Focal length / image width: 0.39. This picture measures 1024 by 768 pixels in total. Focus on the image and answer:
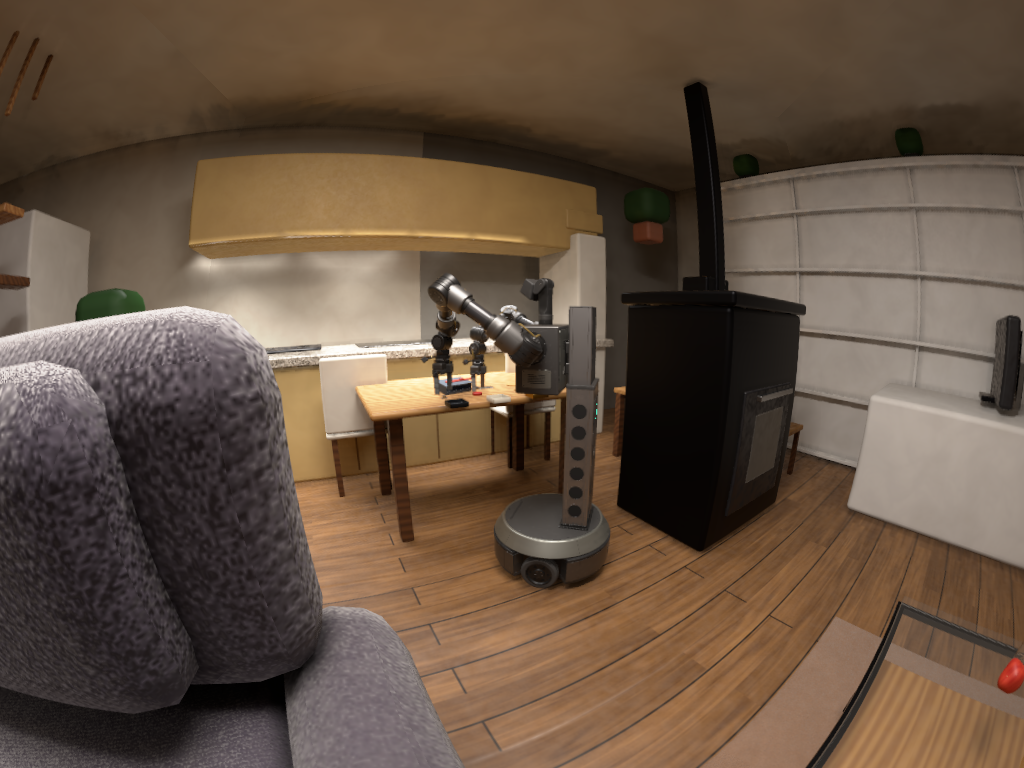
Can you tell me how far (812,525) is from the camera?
1.823 meters

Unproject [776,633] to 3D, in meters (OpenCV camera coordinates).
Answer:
(1.063, 1.003, 1.108)

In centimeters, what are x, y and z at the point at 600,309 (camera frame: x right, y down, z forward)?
(83.9, -70.6, 363.0)

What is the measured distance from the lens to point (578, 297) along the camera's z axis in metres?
3.506

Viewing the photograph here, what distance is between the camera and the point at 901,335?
2.047m

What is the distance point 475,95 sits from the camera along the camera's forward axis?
266.2cm

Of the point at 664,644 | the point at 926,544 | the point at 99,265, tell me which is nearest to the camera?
the point at 664,644

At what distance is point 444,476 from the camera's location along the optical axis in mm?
2873

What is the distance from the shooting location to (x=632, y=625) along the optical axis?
1.324 meters

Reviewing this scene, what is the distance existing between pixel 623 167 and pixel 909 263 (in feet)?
11.303

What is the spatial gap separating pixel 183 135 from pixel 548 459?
14.896 feet

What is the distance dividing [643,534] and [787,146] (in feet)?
13.085

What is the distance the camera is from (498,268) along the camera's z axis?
394.3 centimetres

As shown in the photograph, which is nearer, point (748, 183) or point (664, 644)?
point (664, 644)

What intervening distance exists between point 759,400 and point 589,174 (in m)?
3.716

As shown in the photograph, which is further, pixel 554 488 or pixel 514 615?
pixel 554 488

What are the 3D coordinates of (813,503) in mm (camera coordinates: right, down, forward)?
(2079, 824, 2076)

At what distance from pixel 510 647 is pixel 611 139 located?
4313 millimetres

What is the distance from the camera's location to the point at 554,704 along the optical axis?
97.1 cm

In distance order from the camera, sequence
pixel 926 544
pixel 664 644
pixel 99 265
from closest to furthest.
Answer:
pixel 664 644, pixel 926 544, pixel 99 265

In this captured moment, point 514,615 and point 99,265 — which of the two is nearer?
point 514,615

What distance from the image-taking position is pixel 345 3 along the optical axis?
1.341 meters

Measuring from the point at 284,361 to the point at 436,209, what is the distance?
1.638 meters
